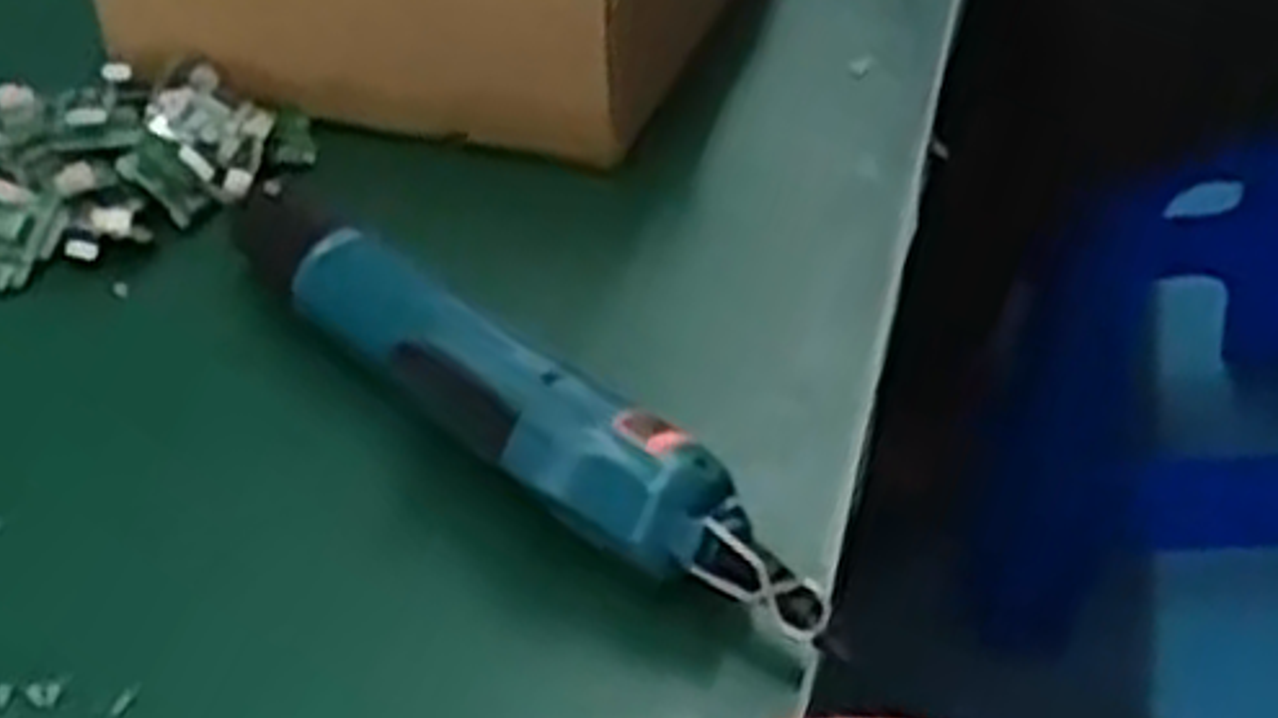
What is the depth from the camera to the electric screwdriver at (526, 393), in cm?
50.1
